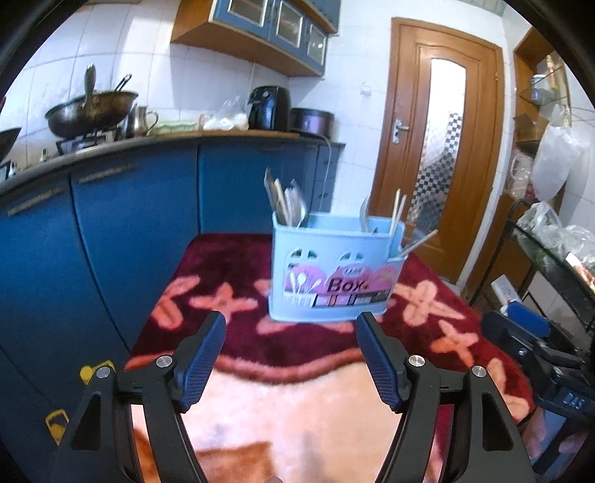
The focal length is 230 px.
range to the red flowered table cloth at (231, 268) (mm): 423
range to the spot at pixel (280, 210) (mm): 290
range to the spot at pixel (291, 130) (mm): 1366
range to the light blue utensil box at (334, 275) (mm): 283
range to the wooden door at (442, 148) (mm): 1194
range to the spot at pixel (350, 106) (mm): 1379
